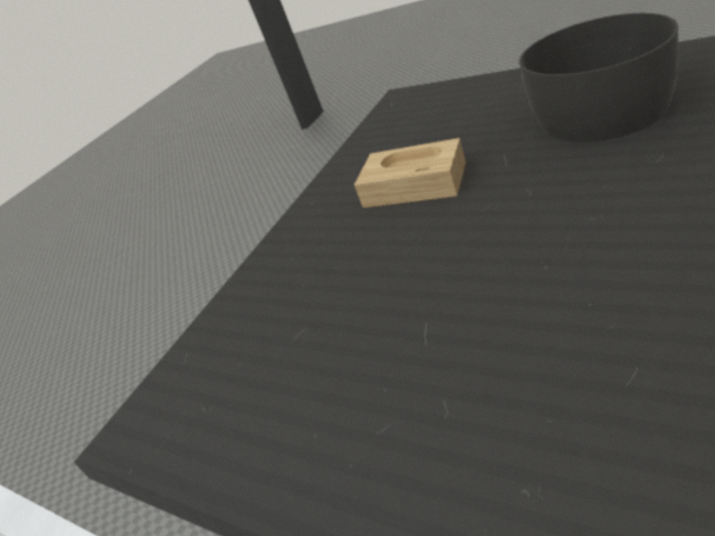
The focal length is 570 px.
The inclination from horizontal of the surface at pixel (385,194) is 90 degrees.
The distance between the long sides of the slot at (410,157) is 3.8 cm.
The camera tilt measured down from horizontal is 35 degrees.
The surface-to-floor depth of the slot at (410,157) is 1.3 cm.
